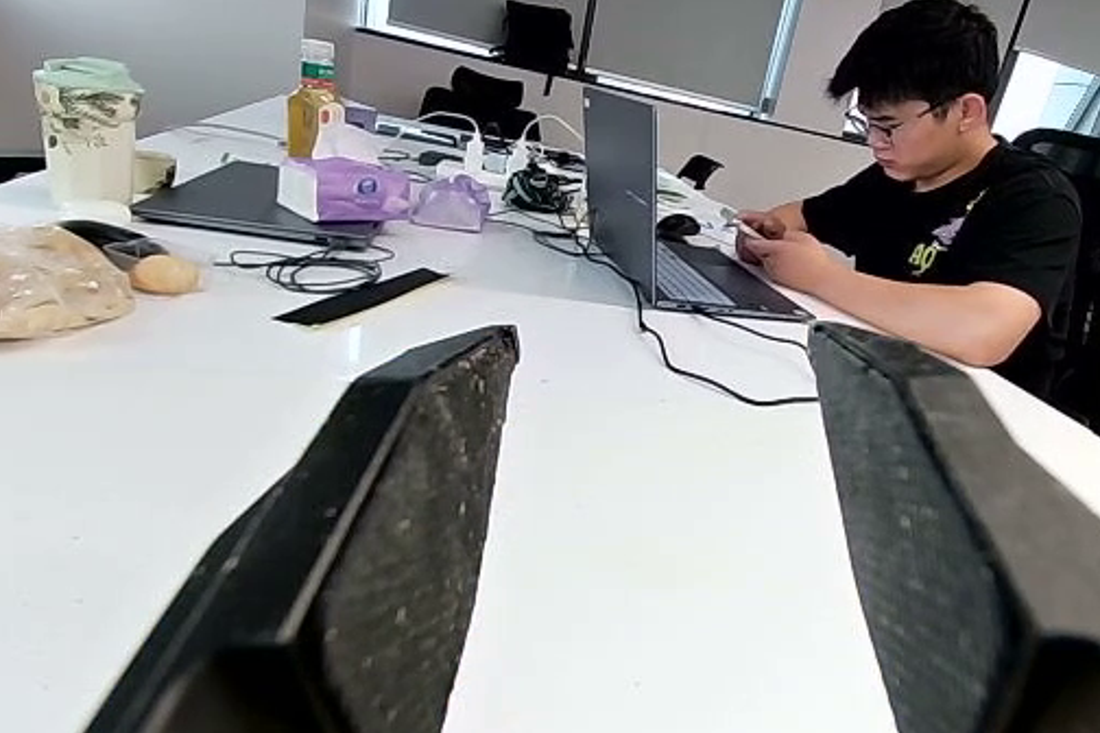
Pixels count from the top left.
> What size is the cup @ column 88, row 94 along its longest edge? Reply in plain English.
Best guess, 0.145 meters.
